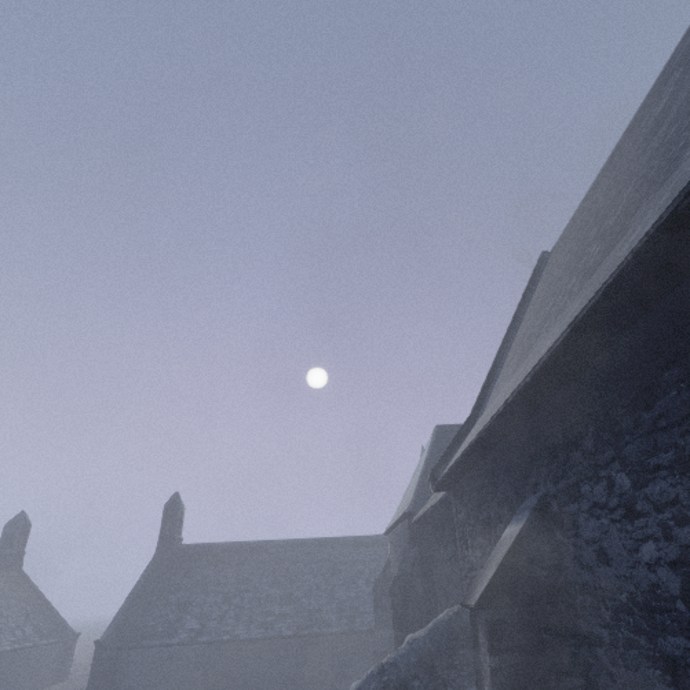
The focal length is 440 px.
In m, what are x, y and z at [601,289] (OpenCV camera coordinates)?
(1.96, -0.41, 3.24)

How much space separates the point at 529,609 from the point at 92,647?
83.1 meters

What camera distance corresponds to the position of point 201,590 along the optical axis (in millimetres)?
30964

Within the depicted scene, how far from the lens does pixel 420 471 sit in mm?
19341

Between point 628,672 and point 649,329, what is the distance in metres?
2.99

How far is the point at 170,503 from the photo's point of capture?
36686 mm

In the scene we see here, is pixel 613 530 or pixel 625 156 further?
pixel 625 156

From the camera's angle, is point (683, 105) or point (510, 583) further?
point (683, 105)

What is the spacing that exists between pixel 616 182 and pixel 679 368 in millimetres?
5389

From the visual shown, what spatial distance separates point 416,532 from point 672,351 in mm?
15304

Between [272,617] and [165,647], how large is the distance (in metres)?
6.33

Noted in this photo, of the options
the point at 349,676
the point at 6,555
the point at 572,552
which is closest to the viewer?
the point at 572,552

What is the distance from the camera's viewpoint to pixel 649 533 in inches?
132

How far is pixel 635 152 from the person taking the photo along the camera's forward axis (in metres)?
6.71

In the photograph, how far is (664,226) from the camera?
2608 mm

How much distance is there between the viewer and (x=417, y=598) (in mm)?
15311

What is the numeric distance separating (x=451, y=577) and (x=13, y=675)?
35877 mm

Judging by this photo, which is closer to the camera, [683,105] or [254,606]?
[683,105]

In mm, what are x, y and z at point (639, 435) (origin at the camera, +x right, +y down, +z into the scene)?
(2458, 761, 3482)

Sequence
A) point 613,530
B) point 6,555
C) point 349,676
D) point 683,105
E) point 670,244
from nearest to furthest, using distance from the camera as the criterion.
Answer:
point 670,244
point 613,530
point 683,105
point 349,676
point 6,555

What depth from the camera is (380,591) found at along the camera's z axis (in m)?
21.6

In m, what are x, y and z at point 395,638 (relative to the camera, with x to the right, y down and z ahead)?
(1.76, 9.85, 14.39)

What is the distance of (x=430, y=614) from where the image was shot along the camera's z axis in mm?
15271
